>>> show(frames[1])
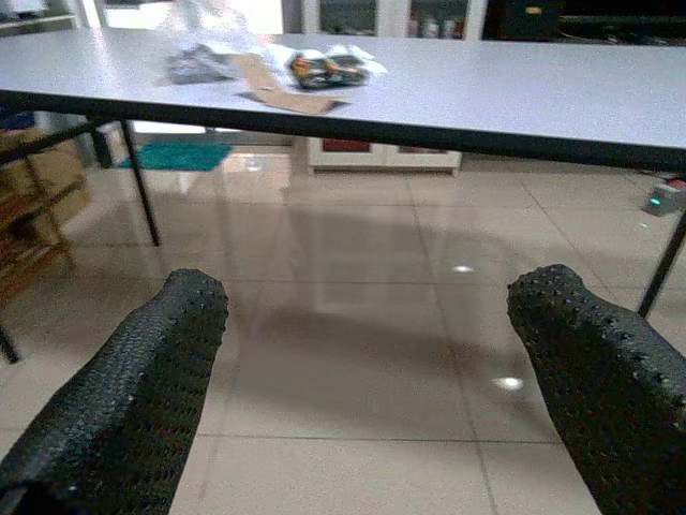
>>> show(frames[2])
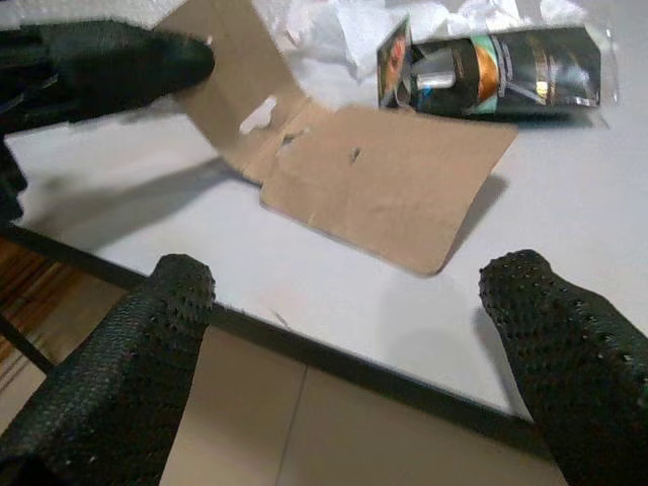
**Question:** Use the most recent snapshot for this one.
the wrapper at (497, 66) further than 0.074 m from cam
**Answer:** yep

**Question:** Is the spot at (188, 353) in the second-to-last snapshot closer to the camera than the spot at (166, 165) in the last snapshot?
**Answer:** yep

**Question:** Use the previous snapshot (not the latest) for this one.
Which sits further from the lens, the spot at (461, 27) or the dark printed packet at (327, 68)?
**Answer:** the spot at (461, 27)

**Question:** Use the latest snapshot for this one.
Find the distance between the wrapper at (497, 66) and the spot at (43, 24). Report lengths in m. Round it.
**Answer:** approximately 0.17 m

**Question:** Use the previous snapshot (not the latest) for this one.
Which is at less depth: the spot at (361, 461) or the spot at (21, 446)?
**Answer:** the spot at (21, 446)

